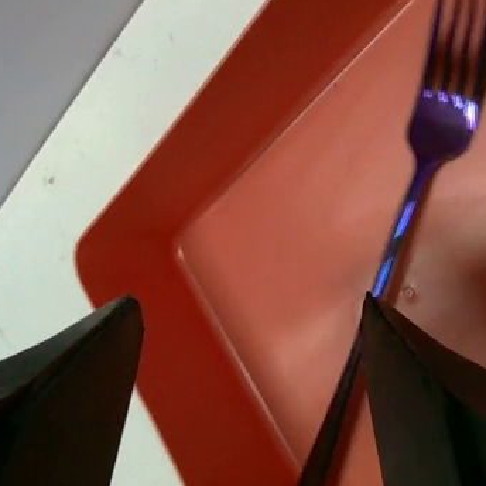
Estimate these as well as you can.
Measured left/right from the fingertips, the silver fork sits 6.7 centimeters right.
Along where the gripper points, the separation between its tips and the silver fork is 8.0 centimeters.
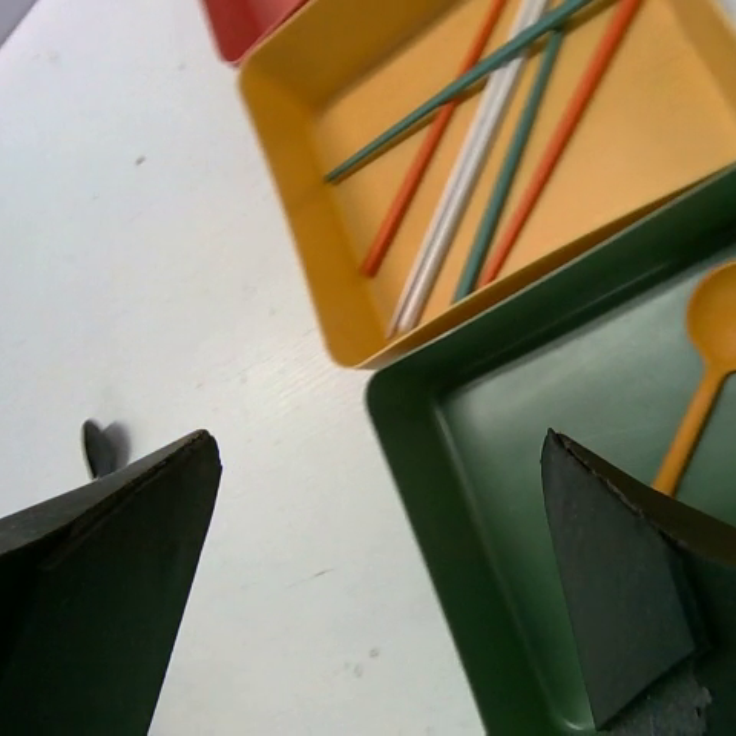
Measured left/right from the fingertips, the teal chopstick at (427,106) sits 1.6 centimeters right.
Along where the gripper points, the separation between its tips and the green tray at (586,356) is 10.2 centimeters.
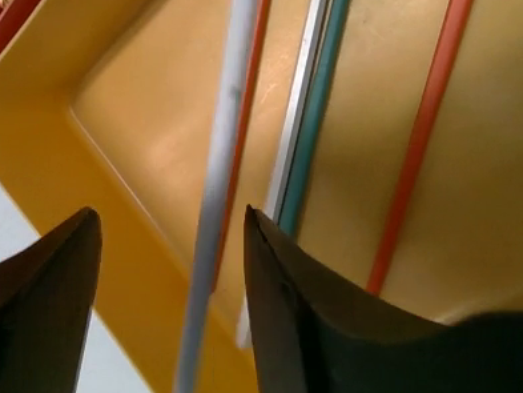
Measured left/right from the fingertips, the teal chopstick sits 5.3 centimeters right.
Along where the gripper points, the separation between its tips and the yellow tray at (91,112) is 9.2 centimeters.
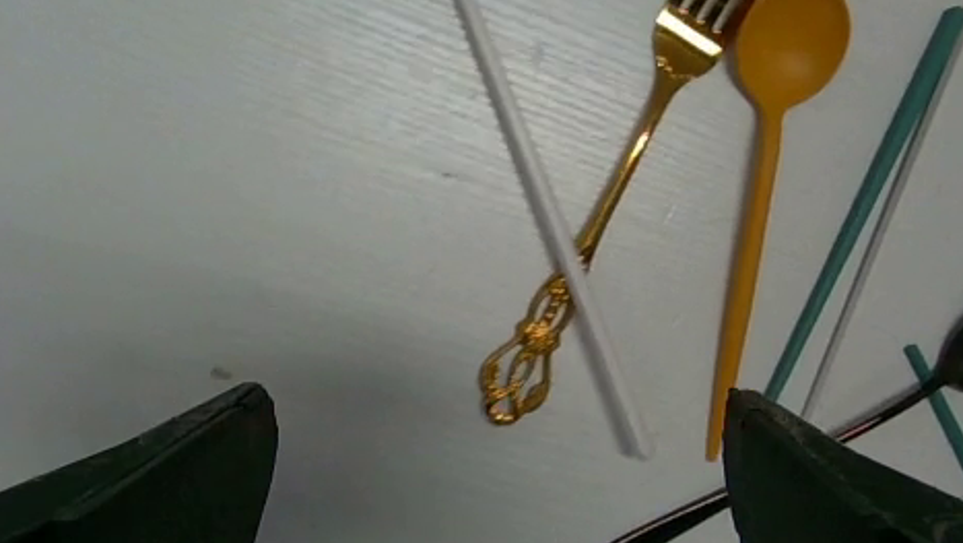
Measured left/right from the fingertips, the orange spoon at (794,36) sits 9.8 centimeters right.
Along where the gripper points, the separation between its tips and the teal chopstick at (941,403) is 9.7 centimeters.
